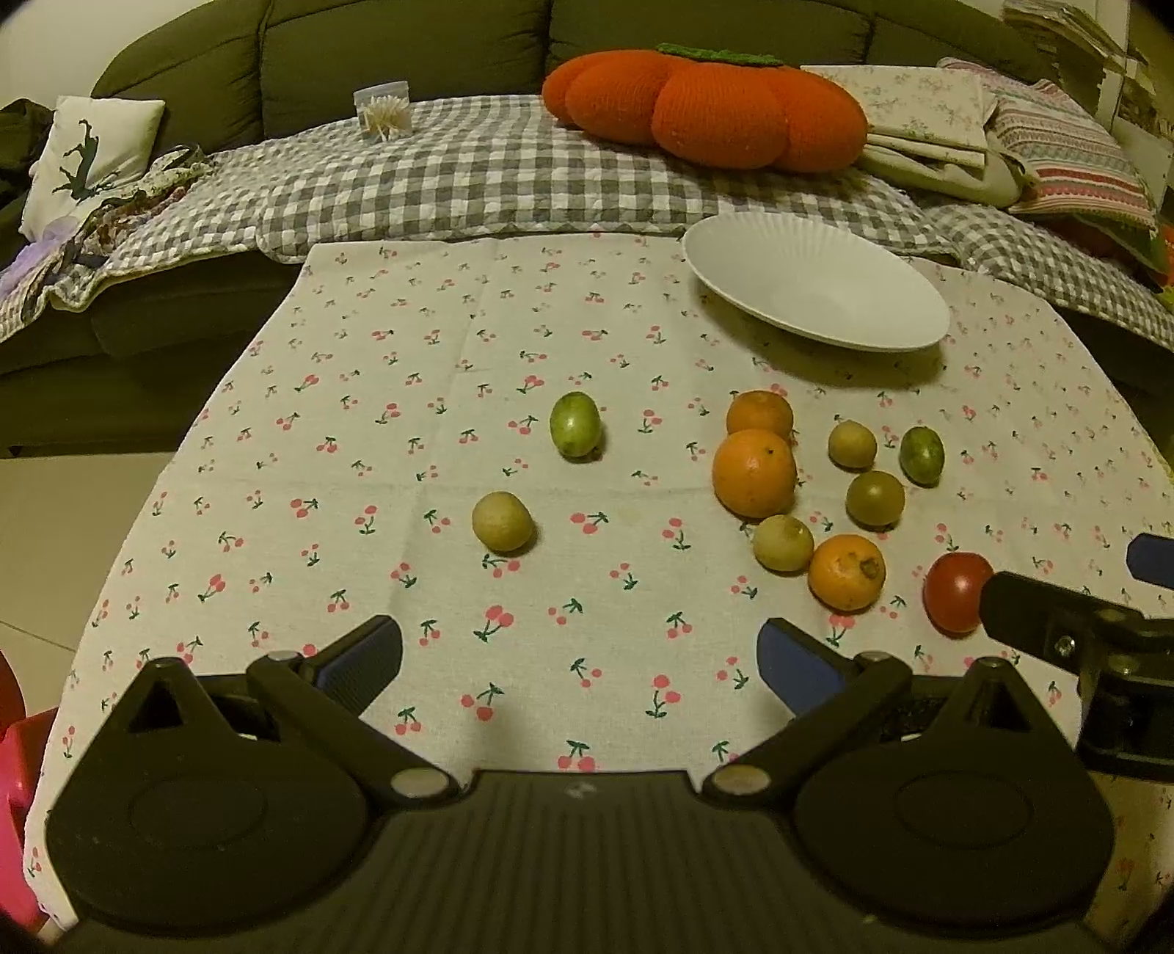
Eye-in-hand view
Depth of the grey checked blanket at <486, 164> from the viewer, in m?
The distance from the camera to the grey checked blanket at <486, 164> is 0.451 meters.

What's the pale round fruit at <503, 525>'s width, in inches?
The pale round fruit at <503, 525> has a width of 1.0 inches.

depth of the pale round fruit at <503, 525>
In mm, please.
Seen from the camera, the pale round fruit at <503, 525> lies at a depth of 238 millimeters.

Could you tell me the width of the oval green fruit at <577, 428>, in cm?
The width across the oval green fruit at <577, 428> works out to 2.6 centimeters.

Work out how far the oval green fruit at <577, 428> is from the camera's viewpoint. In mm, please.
In this image, the depth of the oval green fruit at <577, 428> is roughly 275 millimeters.

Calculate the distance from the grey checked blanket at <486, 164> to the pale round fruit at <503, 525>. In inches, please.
The distance separating the grey checked blanket at <486, 164> and the pale round fruit at <503, 525> is roughly 15.6 inches.

